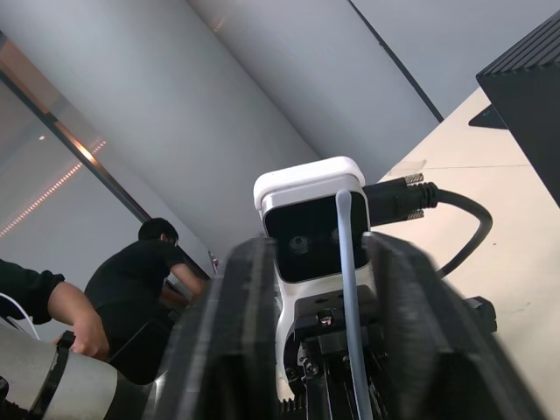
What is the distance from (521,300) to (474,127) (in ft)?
1.39

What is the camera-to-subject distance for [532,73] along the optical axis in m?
0.16

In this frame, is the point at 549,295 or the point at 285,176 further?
the point at 549,295

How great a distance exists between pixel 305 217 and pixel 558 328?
22.1 cm

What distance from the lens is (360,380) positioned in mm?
100

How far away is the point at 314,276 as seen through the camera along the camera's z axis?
0.508 feet

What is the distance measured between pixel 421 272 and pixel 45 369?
0.28 metres

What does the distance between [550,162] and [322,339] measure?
0.562 feet

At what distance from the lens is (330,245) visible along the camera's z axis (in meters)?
0.15

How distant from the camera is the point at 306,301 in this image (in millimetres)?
159

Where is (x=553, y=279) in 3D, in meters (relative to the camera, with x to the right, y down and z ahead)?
(0.216, 0.054, 0.266)

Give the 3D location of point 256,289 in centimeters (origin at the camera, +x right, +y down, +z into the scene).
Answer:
(-0.5, 1.6, 6.9)

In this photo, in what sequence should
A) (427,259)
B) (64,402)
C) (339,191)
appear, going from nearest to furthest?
(427,259)
(339,191)
(64,402)

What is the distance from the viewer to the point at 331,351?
0.421ft

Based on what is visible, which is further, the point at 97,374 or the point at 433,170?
the point at 433,170

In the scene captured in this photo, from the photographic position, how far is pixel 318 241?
0.480 feet

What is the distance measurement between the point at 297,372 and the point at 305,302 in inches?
1.23

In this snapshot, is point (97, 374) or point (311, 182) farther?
point (97, 374)

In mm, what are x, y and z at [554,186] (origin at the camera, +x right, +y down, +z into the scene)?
(164, -14, 200)

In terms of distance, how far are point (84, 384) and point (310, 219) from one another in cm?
23.2

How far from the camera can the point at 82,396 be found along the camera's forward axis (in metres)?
0.25

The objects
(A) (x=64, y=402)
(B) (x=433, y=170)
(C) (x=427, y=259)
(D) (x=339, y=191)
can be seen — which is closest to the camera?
(C) (x=427, y=259)

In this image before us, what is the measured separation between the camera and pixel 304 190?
0.459 ft
